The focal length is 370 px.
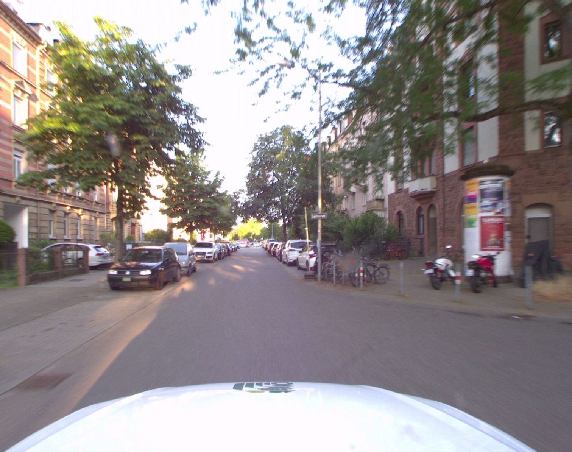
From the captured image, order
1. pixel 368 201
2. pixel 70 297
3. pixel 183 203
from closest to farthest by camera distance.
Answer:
pixel 70 297, pixel 183 203, pixel 368 201

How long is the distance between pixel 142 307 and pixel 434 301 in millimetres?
7577

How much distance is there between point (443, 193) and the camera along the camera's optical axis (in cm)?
2358

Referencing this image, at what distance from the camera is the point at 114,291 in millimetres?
11654

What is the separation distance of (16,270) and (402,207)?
85.3 feet

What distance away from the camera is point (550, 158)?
1751 centimetres

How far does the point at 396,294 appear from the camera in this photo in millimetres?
11123

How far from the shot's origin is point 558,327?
6970 mm

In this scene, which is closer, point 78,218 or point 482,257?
point 482,257

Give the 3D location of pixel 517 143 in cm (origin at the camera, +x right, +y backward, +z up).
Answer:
(1055, -1802, 370)

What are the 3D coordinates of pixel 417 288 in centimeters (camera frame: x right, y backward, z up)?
(410, -1192, -199)

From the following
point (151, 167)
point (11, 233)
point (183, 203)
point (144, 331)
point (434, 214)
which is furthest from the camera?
point (183, 203)

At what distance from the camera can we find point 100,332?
652 centimetres

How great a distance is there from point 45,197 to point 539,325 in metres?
29.0

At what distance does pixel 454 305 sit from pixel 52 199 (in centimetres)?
2770

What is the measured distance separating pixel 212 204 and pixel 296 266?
10.5 metres

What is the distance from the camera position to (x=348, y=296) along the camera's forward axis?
10.6 m

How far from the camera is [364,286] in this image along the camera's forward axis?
12730 millimetres

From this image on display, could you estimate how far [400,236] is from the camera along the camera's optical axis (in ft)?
91.6

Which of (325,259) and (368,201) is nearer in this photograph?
(325,259)

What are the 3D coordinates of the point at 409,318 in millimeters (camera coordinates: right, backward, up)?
(2471, -7577, -1864)

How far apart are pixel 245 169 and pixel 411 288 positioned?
35482 mm

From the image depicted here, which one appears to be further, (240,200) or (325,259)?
(240,200)
